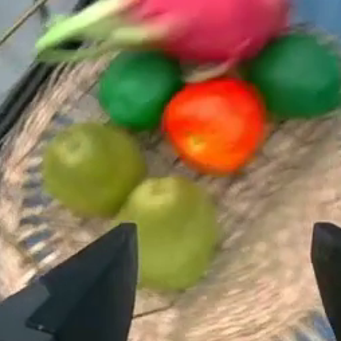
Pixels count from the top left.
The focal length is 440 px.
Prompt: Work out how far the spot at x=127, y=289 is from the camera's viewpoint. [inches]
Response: Close to 3.7 in.

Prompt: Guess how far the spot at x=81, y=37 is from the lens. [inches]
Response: Somewhere near 12.9 in.

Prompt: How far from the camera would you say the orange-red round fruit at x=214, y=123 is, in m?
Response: That's 0.314 m.

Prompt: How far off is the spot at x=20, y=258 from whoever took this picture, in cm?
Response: Roughly 37.9 cm.

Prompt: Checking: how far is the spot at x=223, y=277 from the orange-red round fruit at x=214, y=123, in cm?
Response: My estimate is 12.2 cm.

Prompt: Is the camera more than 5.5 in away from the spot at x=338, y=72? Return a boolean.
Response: True

